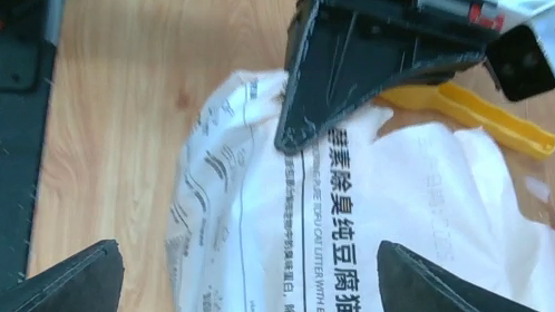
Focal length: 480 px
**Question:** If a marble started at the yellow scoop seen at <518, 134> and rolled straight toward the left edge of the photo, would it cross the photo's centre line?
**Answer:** Yes.

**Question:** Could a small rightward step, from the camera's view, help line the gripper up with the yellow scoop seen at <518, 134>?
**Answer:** Yes.

